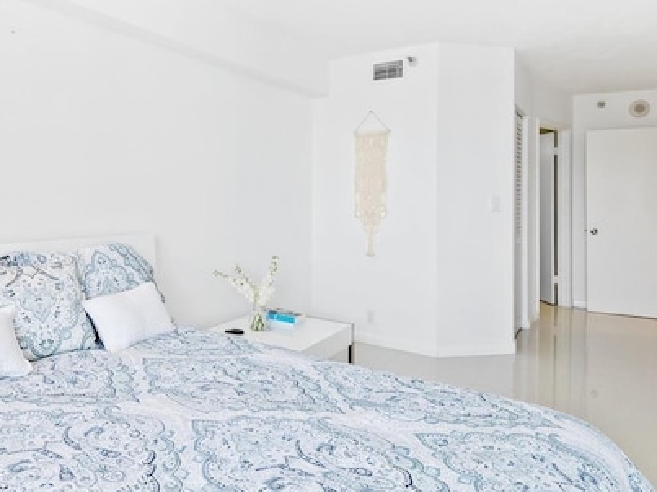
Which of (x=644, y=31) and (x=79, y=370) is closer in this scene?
(x=79, y=370)

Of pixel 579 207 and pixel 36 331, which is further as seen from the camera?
pixel 579 207

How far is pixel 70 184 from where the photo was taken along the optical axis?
8.73ft

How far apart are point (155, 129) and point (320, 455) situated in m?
2.36

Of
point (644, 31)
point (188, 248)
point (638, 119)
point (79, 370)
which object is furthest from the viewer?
point (638, 119)

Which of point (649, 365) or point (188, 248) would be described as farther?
point (649, 365)

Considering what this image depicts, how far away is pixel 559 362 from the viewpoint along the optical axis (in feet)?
15.0

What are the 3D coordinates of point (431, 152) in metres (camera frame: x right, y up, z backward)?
(0.79, 0.74, -4.54)

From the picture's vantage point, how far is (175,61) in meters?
3.27

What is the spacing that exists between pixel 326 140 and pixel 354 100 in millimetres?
414

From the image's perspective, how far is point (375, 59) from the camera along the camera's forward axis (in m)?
4.64

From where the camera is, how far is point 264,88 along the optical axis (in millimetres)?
4193

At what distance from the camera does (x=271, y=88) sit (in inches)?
169

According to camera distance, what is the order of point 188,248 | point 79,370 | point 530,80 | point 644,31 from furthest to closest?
point 530,80
point 644,31
point 188,248
point 79,370

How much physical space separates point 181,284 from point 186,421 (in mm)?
1906

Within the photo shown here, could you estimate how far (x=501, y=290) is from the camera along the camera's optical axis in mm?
4771

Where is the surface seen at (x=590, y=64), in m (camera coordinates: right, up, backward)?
(2.24, 1.58, -5.16)

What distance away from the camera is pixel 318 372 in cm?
206

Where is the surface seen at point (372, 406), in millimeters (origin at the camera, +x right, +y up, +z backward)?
(128, -491, -1755)

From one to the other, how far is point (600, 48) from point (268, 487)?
14.9ft

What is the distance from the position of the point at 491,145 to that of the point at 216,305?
2552 mm

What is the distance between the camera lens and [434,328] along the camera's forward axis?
15.1 ft

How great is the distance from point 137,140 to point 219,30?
2.93 ft
